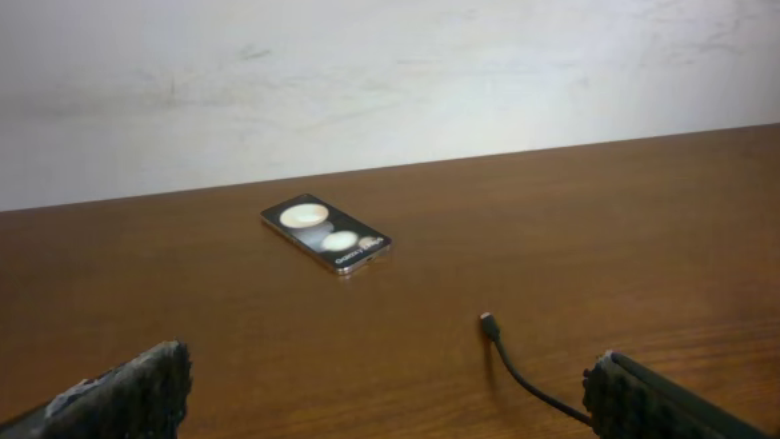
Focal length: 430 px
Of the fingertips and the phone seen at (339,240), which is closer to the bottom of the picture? The fingertips.
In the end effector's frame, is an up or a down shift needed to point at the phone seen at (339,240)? Down.
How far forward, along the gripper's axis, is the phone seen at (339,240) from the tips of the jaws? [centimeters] 32.5 centimeters.
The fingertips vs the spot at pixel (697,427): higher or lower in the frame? Higher.
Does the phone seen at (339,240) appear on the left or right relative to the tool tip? Left.
